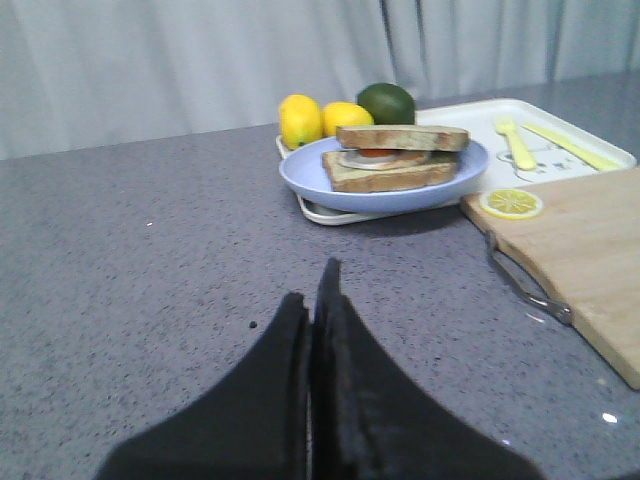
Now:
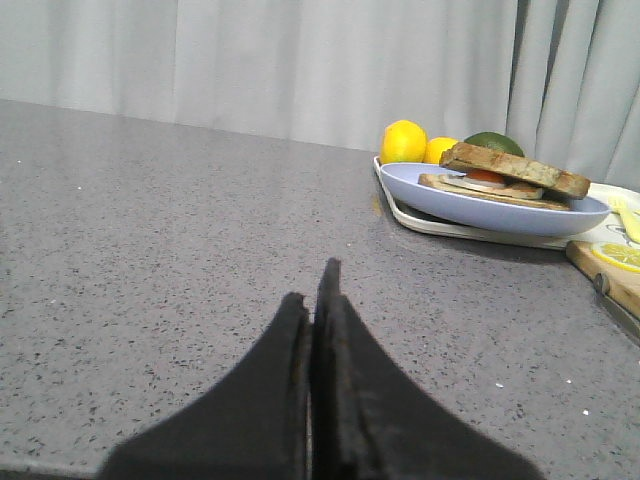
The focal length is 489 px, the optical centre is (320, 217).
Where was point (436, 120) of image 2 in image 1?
[327, 77]
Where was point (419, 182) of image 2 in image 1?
[322, 167]
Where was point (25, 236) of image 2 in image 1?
out of view
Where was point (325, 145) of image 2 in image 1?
[228, 129]
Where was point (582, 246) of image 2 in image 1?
[471, 201]
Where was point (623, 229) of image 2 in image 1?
[511, 155]
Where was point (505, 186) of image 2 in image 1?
[395, 157]
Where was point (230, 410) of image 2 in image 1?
on the gripper
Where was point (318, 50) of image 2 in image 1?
[190, 38]
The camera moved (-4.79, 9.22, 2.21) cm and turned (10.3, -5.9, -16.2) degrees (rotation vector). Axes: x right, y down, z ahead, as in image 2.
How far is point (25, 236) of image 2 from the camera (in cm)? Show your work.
In image 1: out of view, so can't triangulate
Depth by eye: about 35.5 cm
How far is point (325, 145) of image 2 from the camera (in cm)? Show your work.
In image 1: (228, 129)
Lens distortion: small
With the camera's turn undone = (228, 129) rotated by (-10.3, 5.9, 16.2) degrees = (295, 203)
Parallax in y = 203 - 145 = 58 px
Pixels from centre = 203 - 217 = -14 px
Depth = (focal length * move down - pixels from centre * move ahead) / parallax = (489 * 9.22 - (-14) * 2.21) / 58 = (4508.58 - (-30.94)) / 58 = 4539.52 / 58 = 78.3 cm
